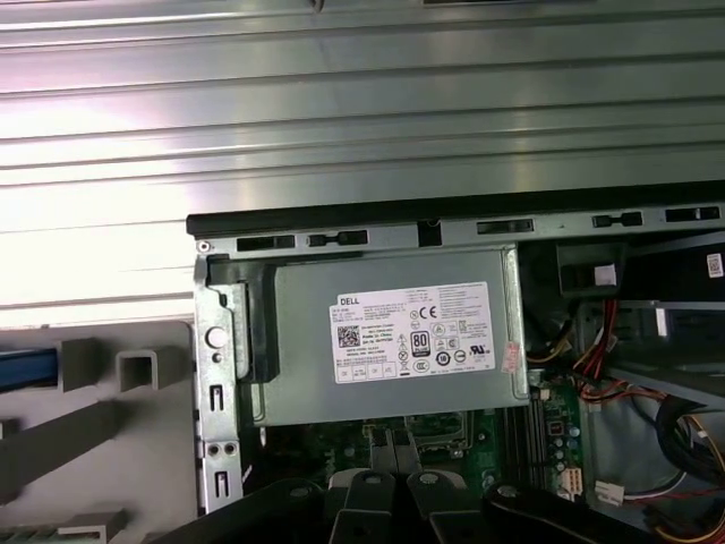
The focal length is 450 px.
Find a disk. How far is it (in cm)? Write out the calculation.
Pixel: (25, 368)
Edge pixels: (27, 350), (30, 386)
Size in the image = √((30 - 27)² + (386 - 350)²) = 36 px
Actual size ≈ 2.5 cm
Depth = focal length · actual size / size in the image = 450 · 2.5 / 36 = 31.2 cm
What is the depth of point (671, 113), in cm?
39.1
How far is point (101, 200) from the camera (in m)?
0.38
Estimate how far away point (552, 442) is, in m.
0.35
